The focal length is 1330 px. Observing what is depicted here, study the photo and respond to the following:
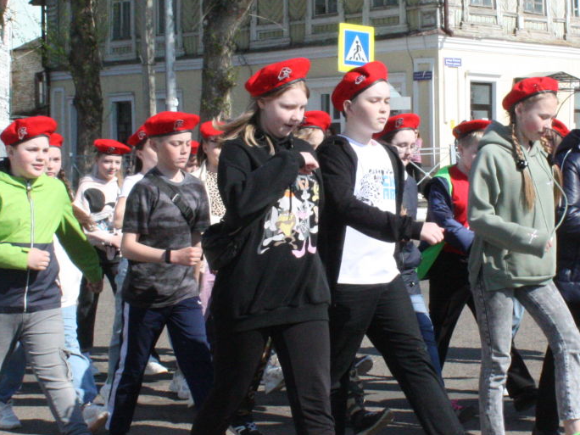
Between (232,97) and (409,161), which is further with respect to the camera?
(232,97)

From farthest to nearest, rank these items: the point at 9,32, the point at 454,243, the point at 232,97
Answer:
the point at 9,32
the point at 232,97
the point at 454,243

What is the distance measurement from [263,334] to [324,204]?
0.55 metres

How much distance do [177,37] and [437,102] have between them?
10.5m

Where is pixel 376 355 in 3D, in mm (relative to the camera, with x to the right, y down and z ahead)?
(605, 967, 9338)

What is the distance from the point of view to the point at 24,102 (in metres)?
51.7

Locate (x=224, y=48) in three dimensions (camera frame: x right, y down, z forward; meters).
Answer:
(-1.26, -3.27, 25.97)

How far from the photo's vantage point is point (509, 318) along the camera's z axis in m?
5.90

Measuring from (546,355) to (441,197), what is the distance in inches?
56.2

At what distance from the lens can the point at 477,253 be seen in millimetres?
5953

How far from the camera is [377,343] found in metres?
5.34

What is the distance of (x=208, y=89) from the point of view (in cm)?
2641

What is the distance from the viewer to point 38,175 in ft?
20.6

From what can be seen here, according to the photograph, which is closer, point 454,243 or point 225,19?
point 454,243

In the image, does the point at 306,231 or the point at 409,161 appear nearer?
the point at 306,231

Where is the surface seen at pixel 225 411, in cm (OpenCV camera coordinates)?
(-24, 74, 515)

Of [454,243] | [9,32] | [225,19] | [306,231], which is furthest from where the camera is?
[9,32]

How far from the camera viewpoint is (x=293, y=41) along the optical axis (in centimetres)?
3676

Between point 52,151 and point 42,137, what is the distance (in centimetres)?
13

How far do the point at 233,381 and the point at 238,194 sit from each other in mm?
730

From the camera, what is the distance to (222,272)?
4.98 meters

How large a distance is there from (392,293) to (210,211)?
5.28 ft

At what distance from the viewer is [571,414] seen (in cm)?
587
